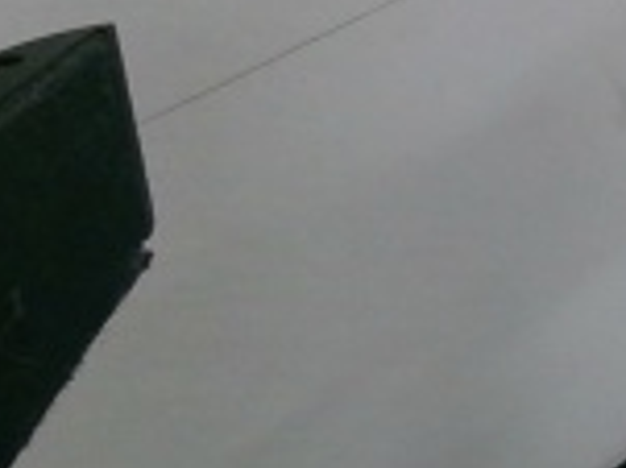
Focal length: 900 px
- How far into the scene is the point at x=308, y=291, counting from the camera in centimetres? Number only.
= 17.9
- How far into the scene is the point at x=561, y=176, counting from the camera in centimetres? Number only.
= 18.6
- How far into the scene is the point at x=296, y=225, counting from the camera in centimetres? Number only.
= 18.3
